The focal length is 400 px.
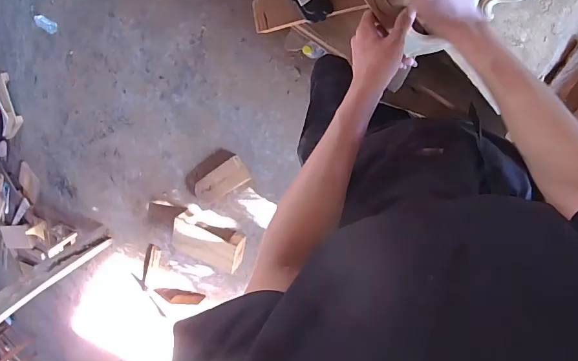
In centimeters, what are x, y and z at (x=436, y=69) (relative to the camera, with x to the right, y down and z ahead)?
(28.8, -22.0, 72.2)

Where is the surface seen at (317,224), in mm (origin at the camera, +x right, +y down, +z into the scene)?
(33, 51, 462)

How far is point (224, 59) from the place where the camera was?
162.6cm

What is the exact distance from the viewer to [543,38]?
19.95 inches

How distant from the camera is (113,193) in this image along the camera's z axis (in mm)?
2100

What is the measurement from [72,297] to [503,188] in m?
3.175

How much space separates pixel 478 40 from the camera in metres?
0.415

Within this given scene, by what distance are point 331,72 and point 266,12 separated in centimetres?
28.1

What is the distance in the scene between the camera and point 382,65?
505 millimetres

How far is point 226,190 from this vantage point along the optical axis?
5.966 ft

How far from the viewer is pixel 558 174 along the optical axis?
13.85 inches

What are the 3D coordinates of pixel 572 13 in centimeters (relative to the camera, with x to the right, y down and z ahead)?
(44.8, -27.3, 47.8)

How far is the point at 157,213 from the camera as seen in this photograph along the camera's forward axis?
2028 mm

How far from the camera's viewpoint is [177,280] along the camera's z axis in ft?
7.020
